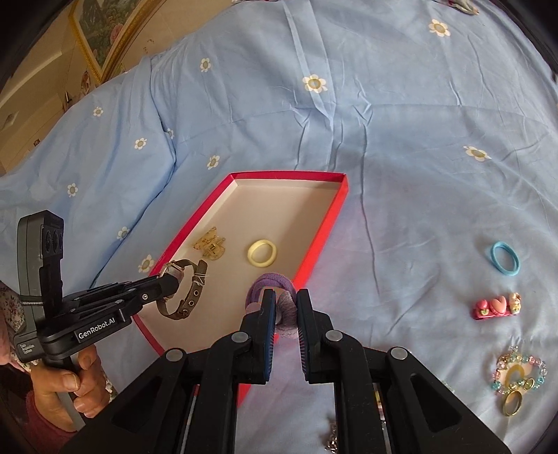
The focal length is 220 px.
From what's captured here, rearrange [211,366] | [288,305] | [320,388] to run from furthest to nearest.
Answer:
[320,388] > [288,305] > [211,366]

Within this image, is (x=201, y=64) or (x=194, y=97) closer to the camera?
(x=201, y=64)

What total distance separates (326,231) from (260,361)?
17.3cm

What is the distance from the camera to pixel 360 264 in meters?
0.207

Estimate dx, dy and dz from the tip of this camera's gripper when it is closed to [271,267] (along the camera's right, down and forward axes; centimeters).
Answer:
(-1.5, -0.6, 10.6)

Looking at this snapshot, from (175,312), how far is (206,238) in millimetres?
131

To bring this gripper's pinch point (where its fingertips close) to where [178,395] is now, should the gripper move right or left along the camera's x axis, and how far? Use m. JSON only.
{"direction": "left", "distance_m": 0.034}

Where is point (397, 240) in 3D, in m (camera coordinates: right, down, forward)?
(0.122, 0.001, 0.207)

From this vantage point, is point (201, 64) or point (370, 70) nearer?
point (370, 70)

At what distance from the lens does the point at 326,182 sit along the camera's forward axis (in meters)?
0.270

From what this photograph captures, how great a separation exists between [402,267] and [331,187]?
13.8 centimetres

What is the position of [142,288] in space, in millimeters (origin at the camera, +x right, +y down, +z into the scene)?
(-122, 42, 153)

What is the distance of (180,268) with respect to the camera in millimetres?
194

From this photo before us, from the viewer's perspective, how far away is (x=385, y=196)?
25.1 centimetres

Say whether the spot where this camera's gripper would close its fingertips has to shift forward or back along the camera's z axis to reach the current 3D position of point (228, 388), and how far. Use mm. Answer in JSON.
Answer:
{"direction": "back", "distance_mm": 80}

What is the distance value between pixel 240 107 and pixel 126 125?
1.623 ft

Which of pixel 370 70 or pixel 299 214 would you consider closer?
pixel 299 214

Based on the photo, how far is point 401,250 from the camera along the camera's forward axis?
7.73 inches

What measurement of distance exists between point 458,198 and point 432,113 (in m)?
0.203

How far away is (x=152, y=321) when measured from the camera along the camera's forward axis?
24.5cm

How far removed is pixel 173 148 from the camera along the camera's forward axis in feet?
2.076

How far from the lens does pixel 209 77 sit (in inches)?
17.03

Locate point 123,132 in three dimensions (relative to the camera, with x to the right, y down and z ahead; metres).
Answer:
(-0.582, -0.389, 0.547)

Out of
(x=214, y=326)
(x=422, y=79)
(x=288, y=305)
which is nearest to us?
(x=288, y=305)

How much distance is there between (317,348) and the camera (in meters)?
0.070

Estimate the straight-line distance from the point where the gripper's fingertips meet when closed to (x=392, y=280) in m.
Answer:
0.112

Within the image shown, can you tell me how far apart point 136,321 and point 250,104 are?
19.18 inches
